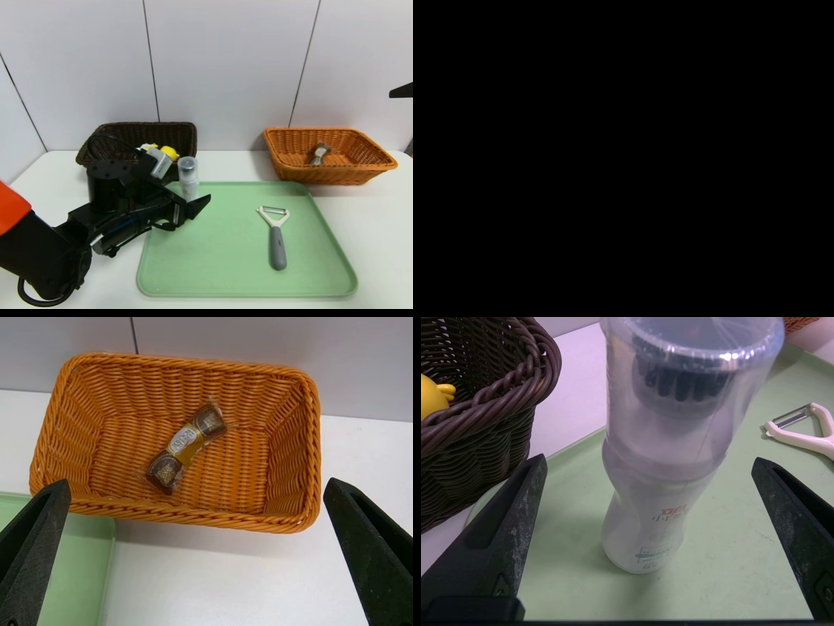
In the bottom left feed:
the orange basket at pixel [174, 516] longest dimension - 29.6 cm.
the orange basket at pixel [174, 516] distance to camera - 32.2 cm.
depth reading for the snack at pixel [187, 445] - 39.0 cm.
